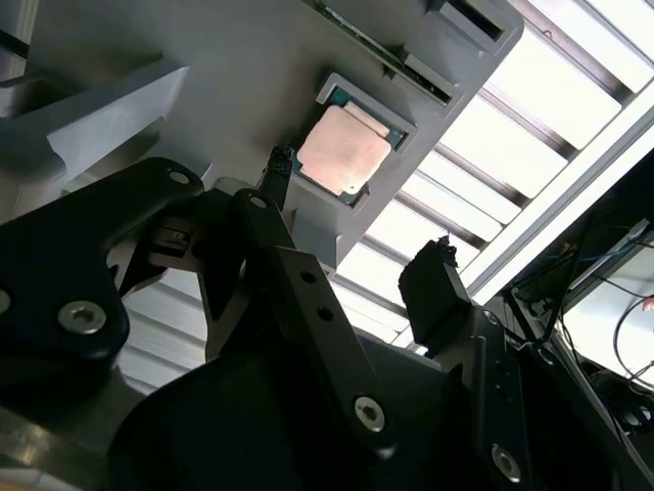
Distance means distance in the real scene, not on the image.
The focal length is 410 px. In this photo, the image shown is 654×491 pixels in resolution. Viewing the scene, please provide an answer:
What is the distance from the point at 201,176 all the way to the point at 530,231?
223 millimetres

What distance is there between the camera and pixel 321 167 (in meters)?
0.23

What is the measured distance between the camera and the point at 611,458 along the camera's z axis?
0.268ft

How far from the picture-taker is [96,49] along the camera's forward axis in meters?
0.22

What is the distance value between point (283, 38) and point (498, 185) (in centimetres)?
15.9

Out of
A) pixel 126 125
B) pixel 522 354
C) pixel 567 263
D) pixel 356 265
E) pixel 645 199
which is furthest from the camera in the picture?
pixel 567 263

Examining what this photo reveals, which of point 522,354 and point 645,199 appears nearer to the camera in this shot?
point 522,354

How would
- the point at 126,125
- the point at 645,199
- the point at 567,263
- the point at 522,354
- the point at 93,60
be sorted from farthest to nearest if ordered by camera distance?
the point at 567,263, the point at 645,199, the point at 93,60, the point at 126,125, the point at 522,354

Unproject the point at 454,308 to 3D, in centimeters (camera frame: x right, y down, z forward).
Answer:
(4.0, 2.0, 12.5)

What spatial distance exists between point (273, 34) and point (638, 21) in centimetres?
19.0

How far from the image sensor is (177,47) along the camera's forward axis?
8.45 inches

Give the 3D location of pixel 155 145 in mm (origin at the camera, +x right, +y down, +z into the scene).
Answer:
(-102, -59, 244)

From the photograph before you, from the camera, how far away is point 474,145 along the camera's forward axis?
24.7cm

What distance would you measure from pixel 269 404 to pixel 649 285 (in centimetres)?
147.8

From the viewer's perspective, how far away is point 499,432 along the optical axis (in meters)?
0.07

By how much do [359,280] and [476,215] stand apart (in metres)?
0.10

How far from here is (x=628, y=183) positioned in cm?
102.0

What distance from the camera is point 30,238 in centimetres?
6.9

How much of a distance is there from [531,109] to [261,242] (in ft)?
0.69

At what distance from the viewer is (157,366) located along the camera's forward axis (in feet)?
1.19

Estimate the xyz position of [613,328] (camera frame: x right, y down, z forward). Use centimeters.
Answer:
(92.1, 27.2, 127.9)

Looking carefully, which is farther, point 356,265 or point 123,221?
point 356,265
